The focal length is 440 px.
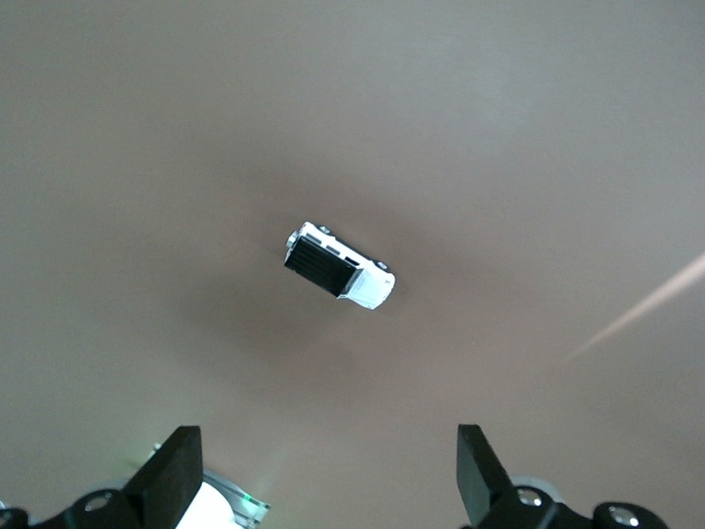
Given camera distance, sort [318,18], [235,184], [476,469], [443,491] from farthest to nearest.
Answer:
1. [443,491]
2. [235,184]
3. [318,18]
4. [476,469]

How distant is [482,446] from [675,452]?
0.605 meters

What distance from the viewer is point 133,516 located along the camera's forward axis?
0.329 ft

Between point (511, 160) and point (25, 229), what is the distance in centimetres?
60.3

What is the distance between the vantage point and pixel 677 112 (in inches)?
17.24

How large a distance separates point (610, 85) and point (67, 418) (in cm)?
83.2

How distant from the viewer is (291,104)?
47.8cm

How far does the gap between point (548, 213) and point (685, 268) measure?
17.0 centimetres

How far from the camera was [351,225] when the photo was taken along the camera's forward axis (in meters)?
0.513

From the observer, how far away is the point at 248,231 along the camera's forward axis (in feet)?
1.732

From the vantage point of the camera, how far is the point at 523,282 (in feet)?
1.673

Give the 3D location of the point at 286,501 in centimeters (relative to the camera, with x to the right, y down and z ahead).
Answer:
(-10.0, 36.1, 65.4)

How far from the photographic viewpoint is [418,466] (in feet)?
1.995

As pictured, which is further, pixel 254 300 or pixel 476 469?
pixel 254 300

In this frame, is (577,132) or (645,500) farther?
(645,500)

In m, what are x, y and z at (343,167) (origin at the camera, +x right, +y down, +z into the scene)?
(-0.010, -0.109, 0.493)

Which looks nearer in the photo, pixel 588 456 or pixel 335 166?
pixel 335 166

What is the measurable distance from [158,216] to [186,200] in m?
0.044

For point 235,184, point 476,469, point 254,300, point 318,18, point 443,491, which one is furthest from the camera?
point 443,491

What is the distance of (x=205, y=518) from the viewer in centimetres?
61.6

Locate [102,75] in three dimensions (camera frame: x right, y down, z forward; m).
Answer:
(-0.280, -0.212, 0.489)

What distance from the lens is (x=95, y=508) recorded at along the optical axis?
0.101 m

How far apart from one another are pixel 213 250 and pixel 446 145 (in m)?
0.305
